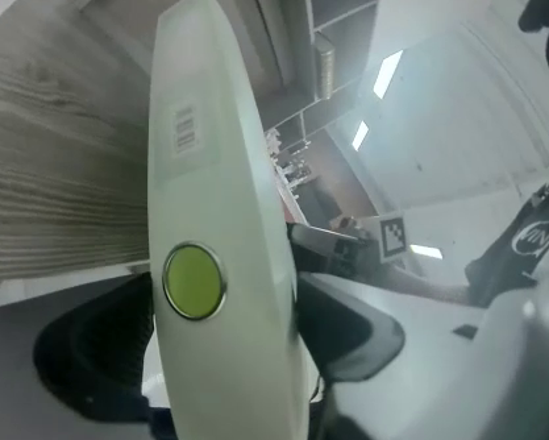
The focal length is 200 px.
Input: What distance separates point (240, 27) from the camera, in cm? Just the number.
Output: 34.5
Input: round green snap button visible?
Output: Yes.
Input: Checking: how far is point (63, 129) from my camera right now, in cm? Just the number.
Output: 7.7
